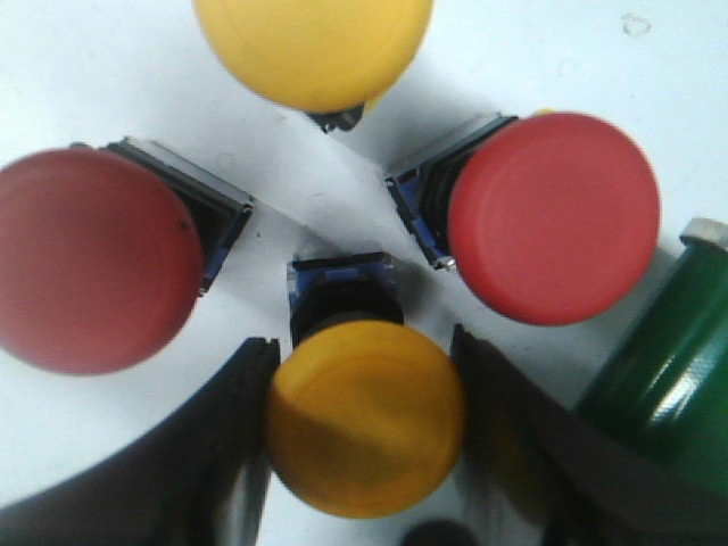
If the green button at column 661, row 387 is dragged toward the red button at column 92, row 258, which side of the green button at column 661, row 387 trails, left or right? right
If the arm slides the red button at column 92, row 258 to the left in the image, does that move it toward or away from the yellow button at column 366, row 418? away from
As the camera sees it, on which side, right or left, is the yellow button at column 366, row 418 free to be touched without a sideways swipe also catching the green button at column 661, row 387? left
